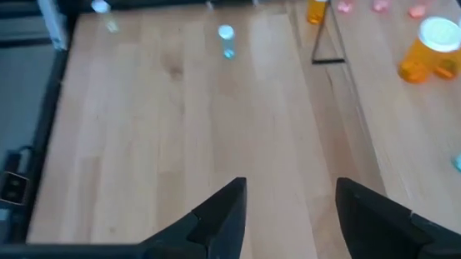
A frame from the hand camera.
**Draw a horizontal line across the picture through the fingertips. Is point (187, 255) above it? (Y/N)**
N.

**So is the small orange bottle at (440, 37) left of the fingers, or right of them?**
Right.

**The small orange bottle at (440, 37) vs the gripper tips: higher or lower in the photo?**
Higher.

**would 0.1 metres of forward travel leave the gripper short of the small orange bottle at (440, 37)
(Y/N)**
Y.

